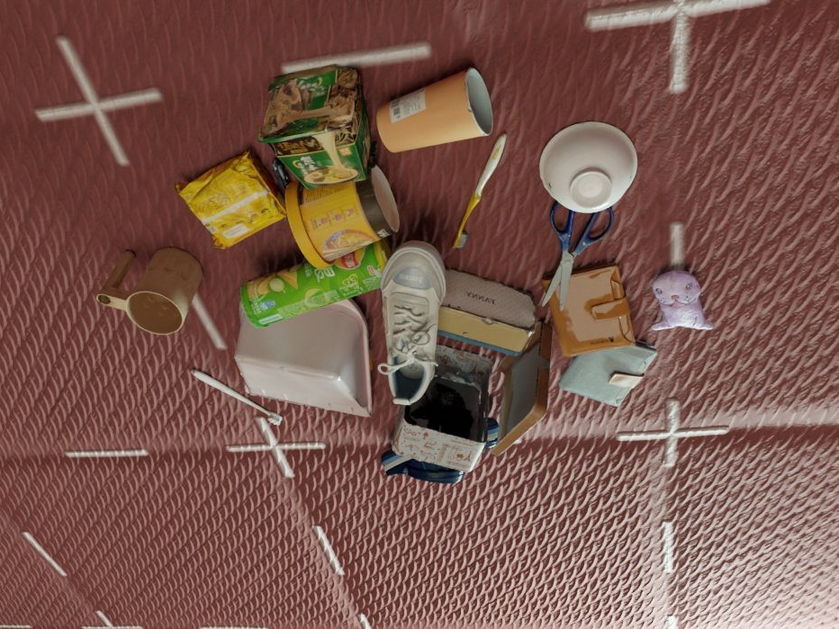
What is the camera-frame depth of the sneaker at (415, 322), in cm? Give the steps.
Edge pixels: (413, 241), (409, 405)
True size across the view ≈ 21.8 cm
Size in pixels = √((413 - 409)² + (405 - 241)²) = 164 px
Focal length ≈ 830 px
Distance = focal length × true size / size in pixels = 830 × 21.8 / 164 = 110.3 cm
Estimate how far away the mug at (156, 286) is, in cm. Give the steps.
Edge pixels: (184, 250), (136, 326)
True size across the view ≈ 13.1 cm
Size in pixels = √((184 - 136)² + (326 - 250)²) = 90 px
Distance = focal length × true size / size in pixels = 830 × 13.1 / 90 = 120.8 cm
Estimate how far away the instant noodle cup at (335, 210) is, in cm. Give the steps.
Edge pixels: (291, 230), (394, 196)
True size across the view ≈ 13.9 cm
Size in pixels = √((394 - 291)² + (230 - 196)²) = 108 px
Distance = focal length × true size / size in pixels = 830 × 13.9 / 108 = 106.8 cm
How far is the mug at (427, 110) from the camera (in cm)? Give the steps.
Edge pixels: (381, 141), (490, 96)
True size across the view ≈ 13.8 cm
Size in pixels = √((490 - 381)² + (141 - 96)²) = 118 px
Distance = focal length × true size / size in pixels = 830 × 13.8 / 118 = 97.1 cm
